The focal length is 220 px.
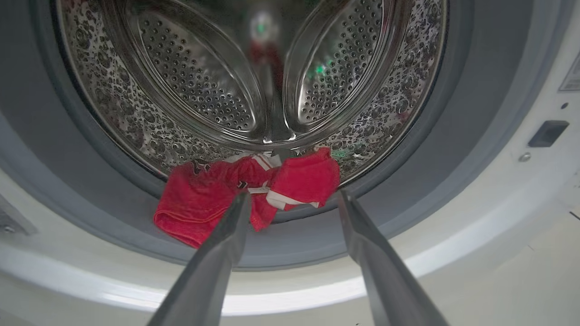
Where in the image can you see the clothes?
(204, 203)

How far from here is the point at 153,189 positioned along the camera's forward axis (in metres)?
0.210

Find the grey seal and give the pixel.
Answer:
(408, 181)

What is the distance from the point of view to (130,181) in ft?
0.639
